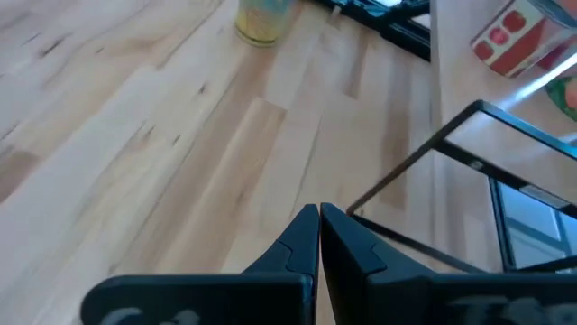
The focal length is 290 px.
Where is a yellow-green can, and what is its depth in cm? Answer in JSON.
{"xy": [263, 14], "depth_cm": 38.6}
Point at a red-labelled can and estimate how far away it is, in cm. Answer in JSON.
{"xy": [532, 26], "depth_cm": 25.7}
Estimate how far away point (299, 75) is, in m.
0.414
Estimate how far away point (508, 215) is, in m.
0.407
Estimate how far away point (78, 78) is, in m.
0.297
